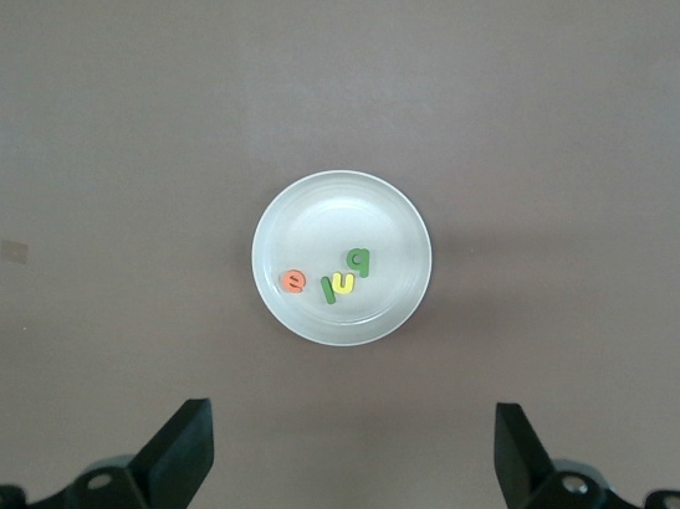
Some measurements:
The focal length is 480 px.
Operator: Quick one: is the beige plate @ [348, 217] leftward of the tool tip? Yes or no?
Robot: Yes
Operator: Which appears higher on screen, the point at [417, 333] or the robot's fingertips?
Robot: The point at [417, 333]
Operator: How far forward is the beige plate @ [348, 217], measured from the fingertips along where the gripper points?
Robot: Approx. 38.7 cm
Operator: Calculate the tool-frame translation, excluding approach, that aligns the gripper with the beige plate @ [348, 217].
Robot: 3.2 cm to the left / 3.8 cm up
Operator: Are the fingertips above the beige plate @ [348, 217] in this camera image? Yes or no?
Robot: No
